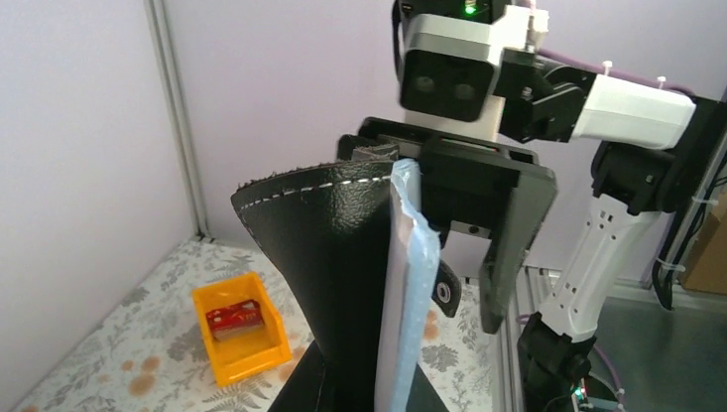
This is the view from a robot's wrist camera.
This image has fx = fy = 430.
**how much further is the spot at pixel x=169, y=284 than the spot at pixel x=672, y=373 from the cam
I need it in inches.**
Approx. 6.8 inches

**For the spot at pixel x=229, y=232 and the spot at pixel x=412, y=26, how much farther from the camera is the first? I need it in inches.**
Approx. 34.0 inches

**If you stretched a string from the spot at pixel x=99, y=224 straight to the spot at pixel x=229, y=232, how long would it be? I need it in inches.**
Approx. 13.4 inches

